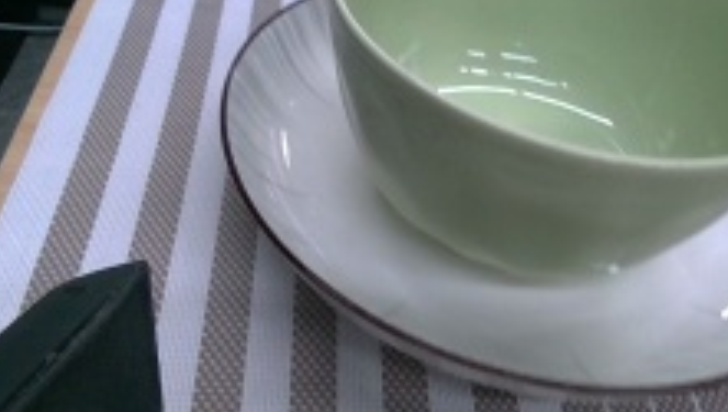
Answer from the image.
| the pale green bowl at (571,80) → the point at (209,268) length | 13 cm |
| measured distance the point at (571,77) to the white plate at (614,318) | 8 cm |
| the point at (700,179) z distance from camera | 14 cm |
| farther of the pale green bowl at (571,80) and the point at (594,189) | the pale green bowl at (571,80) |
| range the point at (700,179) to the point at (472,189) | 4 cm |
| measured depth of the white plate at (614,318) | 19 cm |
